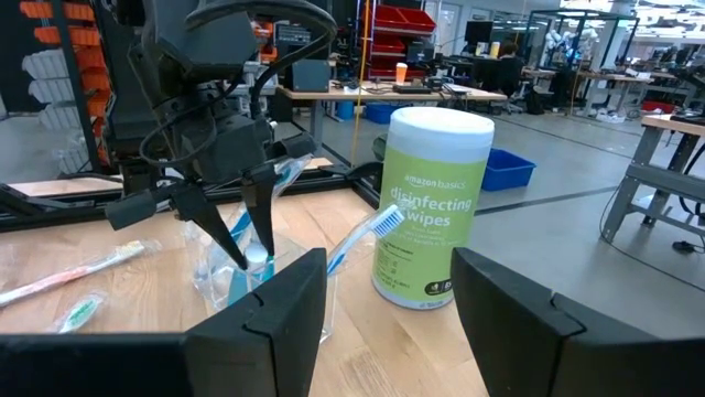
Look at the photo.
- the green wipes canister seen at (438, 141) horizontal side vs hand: right
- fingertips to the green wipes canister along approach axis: 229 mm
